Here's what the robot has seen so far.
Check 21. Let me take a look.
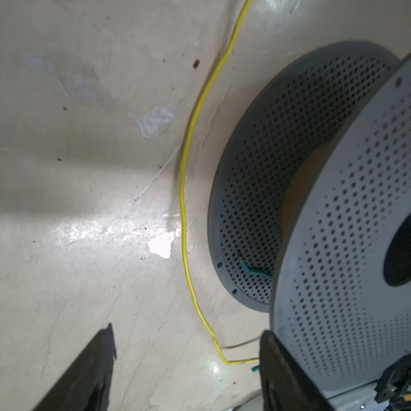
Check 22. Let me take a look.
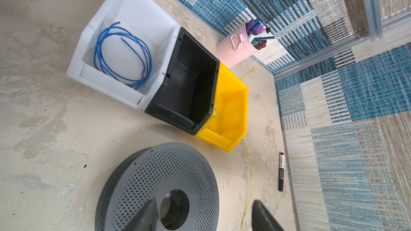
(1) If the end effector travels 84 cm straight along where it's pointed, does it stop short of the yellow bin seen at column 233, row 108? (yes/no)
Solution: no
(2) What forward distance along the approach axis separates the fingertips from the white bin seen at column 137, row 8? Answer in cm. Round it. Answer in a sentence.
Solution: Only counting the approach direction, the white bin seen at column 137, row 8 is forward of the fingertip plane by 30 cm.
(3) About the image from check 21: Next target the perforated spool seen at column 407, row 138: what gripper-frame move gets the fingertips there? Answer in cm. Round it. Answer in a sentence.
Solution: Your fingertips get to the perforated spool seen at column 407, row 138 if you move the hand 9 cm to the right, 6 cm up and 4 cm forward.
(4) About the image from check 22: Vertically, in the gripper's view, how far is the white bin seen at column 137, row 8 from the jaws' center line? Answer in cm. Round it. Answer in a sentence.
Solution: According to the wrist camera, the white bin seen at column 137, row 8 sits relative to the claw's center line at 12 cm up.
